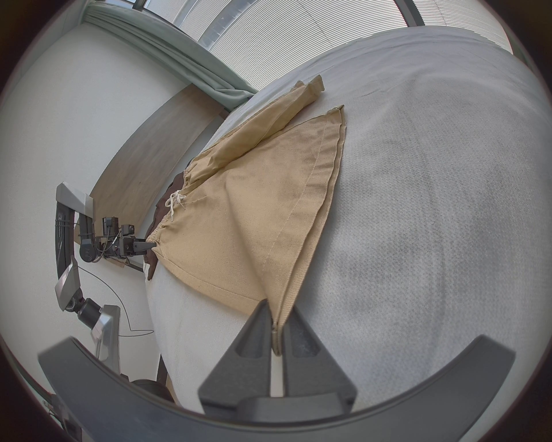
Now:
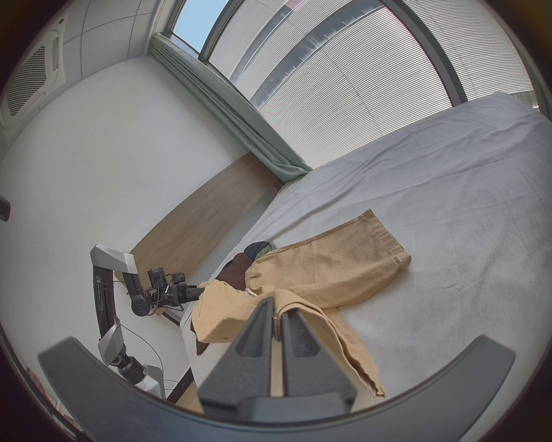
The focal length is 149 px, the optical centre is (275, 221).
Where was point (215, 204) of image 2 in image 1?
[157, 140]
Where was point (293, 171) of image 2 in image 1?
[237, 95]
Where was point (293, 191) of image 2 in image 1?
[238, 112]
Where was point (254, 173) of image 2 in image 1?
[197, 104]
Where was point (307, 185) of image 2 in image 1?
[250, 103]
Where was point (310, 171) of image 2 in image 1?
[256, 93]
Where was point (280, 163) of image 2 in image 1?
[223, 88]
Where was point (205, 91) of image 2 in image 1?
[140, 34]
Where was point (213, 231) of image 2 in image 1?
[158, 167]
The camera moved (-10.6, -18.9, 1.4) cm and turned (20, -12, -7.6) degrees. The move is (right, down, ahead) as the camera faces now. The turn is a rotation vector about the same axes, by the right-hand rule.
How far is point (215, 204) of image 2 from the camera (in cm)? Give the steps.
Match in image 1: (157, 140)
Lens distortion: too large to triangulate
Depth ≈ 107.4 cm
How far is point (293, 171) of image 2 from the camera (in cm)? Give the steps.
Match in image 1: (237, 95)
Lens distortion: too large to triangulate
Depth ≈ 125.2 cm
